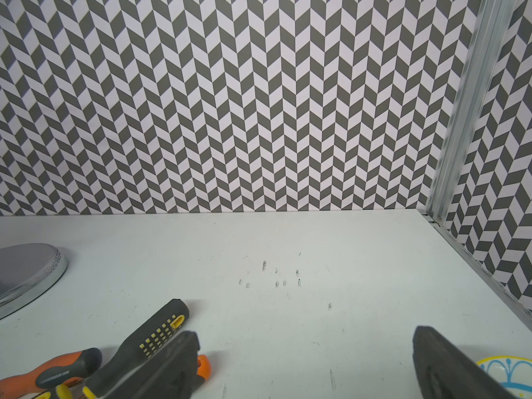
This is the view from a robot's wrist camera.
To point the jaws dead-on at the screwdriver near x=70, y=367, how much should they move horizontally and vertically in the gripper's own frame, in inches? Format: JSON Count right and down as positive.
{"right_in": -7.9, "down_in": 4.8}

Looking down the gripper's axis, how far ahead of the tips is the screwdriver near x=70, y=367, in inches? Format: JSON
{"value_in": 2.2}

